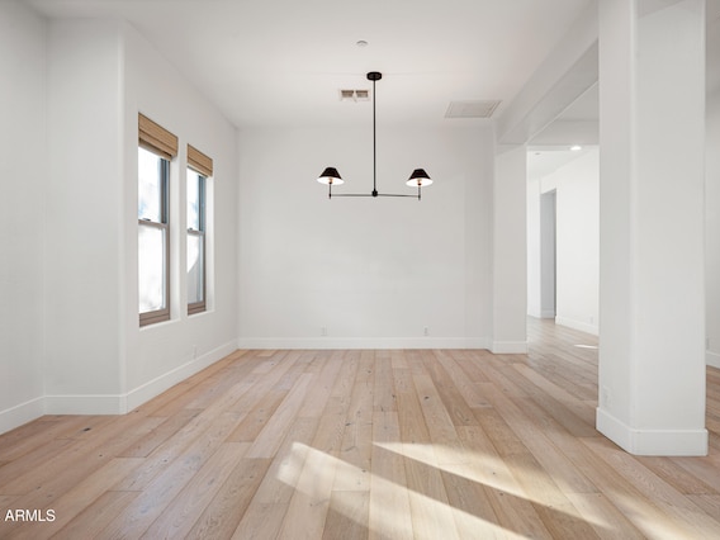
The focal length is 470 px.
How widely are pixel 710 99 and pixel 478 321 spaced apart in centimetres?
376

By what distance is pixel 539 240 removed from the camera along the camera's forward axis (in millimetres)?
11200

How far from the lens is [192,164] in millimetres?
5014

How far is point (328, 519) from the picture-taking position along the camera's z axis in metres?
2.01

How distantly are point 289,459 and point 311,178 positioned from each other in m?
4.50

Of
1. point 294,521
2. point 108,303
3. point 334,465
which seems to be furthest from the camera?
point 108,303

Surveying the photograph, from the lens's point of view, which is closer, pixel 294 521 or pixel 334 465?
pixel 294 521

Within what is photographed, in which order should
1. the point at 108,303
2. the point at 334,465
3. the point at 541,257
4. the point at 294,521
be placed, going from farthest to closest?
the point at 541,257 → the point at 108,303 → the point at 334,465 → the point at 294,521

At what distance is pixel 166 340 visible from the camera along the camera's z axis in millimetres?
4334

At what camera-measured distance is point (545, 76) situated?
4.34 m

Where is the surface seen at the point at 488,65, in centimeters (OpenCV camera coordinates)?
(124, -196, 446)

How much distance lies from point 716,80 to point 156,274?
6.06 metres

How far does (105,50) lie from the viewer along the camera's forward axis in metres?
3.63

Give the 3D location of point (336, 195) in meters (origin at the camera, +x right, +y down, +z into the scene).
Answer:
(-0.32, -1.01, 6.39)

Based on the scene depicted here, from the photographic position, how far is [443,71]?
4602 millimetres

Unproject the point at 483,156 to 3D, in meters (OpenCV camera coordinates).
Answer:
(1.72, -1.58, 6.47)

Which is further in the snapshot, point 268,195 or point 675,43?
point 268,195

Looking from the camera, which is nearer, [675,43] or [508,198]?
[675,43]

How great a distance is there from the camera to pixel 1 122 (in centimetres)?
320

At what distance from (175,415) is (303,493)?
67.3 inches

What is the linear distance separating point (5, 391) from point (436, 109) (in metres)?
4.97

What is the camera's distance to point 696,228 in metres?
2.67

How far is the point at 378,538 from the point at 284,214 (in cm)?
513
